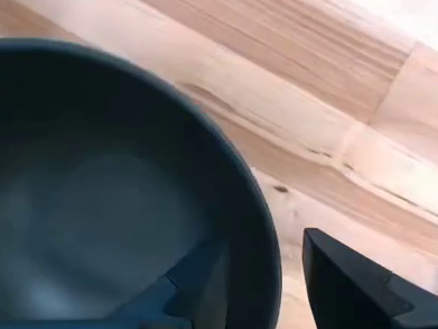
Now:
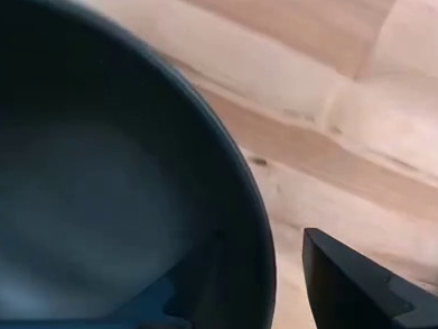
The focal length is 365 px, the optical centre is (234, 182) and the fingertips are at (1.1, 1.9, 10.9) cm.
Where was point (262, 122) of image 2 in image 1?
[286, 156]
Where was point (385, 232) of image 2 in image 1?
[386, 258]
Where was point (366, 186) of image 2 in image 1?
[372, 216]
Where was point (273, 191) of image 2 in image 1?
[291, 215]
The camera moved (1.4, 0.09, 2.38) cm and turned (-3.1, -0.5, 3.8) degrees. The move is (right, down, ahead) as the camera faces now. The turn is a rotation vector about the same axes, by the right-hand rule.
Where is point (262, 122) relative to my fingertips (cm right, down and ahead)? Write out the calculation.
Same point in image 1: (286, 156)
Lens distortion: small
With the camera's turn undone = (286, 156) rotated by (3.1, 0.5, -3.8) degrees = (287, 132)
Disparity in x = 287 - 262 = 25 px
Pixels from centre = 287 - 234 = 53 px
Depth = (focal length * move right - pixels from centre * move ahead) / disparity = (365 * 1.4 - 53 * 2.38) / 25 = (511 - 126.14) / 25 = 384.86 / 25 = 15.4 cm
Right of the camera = (x - centre x) * depth / focal length = (262 - 234) * 15.4 / 365 = 1.2 cm
Down from the camera = (y - centre y) * depth / focal length = (122 - 182) * 15.4 / 365 = -2.5 cm
From the fingertips = (right, down, depth) - fingertips = (1.2, -2.5, 15.4) - (1.1, 1.9, 10.9) = (0.1, -4.4, 4.5) cm
Between the fingers? no
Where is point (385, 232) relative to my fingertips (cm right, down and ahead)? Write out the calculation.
Same point in image 1: (386, 258)
Lens distortion: small
With the camera's turn undone = (386, 258) rotated by (3.1, 0.5, -3.8) degrees = (392, 228)
Disparity in x = 392 - 385 = 7 px, too small to triangulate
Depth: about 17.0 cm
Right of the camera = (x - centre x) * depth / focal length = (385 - 234) * 17.0 / 365 = 7.0 cm
Down from the camera = (y - centre y) * depth / focal length = (232 - 182) * 17.0 / 365 = 2.3 cm
From the fingertips = (right, down, depth) - fingertips = (7.0, 2.3, 17.0) - (1.1, 1.9, 10.9) = (5.9, 0.4, 6.1) cm
Between the fingers? no
